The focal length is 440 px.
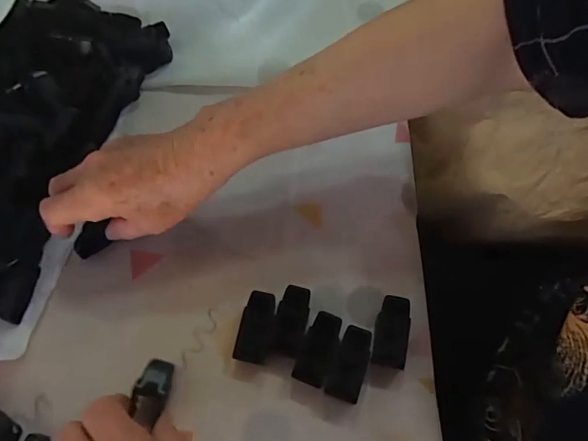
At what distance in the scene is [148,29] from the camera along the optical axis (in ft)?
1.433

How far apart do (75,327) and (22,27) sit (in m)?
0.297

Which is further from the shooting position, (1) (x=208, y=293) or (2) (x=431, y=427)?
(1) (x=208, y=293)

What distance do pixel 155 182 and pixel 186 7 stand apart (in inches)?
9.67

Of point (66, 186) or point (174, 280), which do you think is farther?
point (174, 280)

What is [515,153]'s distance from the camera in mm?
412

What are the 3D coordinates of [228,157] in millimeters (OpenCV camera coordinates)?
(-43, -41, 289)

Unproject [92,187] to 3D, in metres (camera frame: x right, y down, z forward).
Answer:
(-0.134, -0.022, 0.295)

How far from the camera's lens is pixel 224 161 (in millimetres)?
291

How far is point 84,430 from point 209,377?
9.0 centimetres

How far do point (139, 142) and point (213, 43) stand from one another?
7.55 inches

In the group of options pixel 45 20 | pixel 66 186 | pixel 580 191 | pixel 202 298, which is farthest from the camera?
pixel 45 20

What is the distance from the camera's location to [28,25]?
16.96 inches

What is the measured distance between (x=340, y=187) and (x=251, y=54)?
0.166 m

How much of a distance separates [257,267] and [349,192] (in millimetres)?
103

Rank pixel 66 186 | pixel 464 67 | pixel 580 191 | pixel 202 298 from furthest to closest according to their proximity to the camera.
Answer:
pixel 580 191 → pixel 202 298 → pixel 66 186 → pixel 464 67

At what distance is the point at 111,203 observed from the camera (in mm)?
295

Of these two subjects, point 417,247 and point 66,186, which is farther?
point 417,247

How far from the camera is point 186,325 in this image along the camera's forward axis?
1.104 feet

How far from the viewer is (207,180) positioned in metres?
0.296

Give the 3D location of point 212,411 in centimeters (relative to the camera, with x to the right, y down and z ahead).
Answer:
(-5.7, 13.3, 30.8)

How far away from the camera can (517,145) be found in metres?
0.409

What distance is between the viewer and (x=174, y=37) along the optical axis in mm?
449
